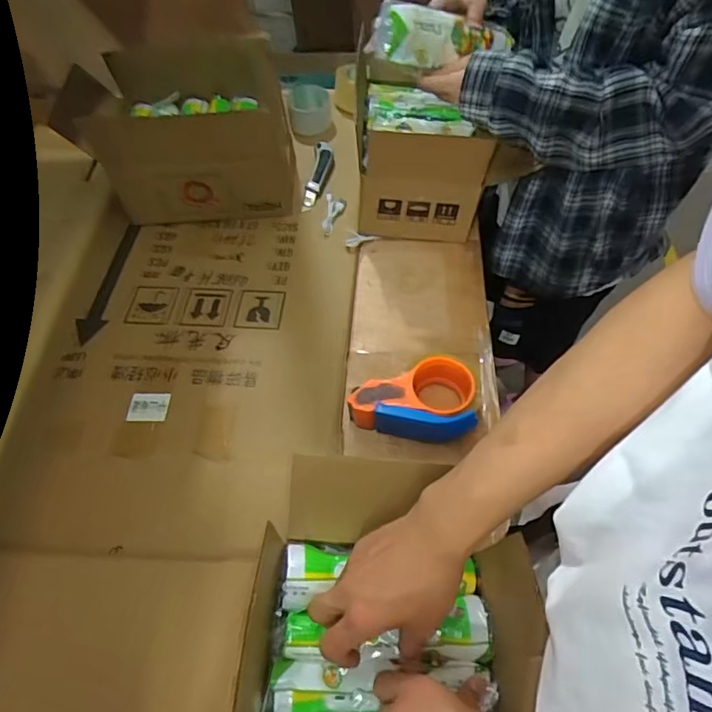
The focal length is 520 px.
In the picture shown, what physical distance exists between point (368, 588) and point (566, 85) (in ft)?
1.835

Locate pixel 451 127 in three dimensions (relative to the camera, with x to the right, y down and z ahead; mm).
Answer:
(150, -360, 817)

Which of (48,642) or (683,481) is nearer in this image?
(683,481)

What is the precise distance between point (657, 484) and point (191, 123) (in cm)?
70.0

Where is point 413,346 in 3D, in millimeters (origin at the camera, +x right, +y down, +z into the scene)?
(83, -14, 742)

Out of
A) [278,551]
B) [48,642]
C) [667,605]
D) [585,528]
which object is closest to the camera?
[667,605]

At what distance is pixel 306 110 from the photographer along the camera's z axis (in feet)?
3.285

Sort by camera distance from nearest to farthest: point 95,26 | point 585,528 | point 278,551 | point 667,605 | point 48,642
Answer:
point 667,605 < point 585,528 < point 278,551 < point 48,642 < point 95,26

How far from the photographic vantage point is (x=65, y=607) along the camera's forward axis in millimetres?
554

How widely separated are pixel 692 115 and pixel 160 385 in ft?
2.280

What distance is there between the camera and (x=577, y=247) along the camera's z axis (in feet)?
2.630

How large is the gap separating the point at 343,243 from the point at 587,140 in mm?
369

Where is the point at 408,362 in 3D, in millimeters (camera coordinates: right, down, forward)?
(75, 9, 734)

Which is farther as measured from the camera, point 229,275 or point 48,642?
point 229,275

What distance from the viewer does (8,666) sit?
1.743ft

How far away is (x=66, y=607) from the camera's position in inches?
21.78

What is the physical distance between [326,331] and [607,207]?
45.0cm

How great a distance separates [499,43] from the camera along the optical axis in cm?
63.8

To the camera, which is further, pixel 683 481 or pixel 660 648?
pixel 683 481

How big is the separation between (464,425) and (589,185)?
402 millimetres

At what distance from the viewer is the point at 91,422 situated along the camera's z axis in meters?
0.674

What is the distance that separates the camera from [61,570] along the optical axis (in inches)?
22.43

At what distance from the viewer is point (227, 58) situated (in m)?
0.819
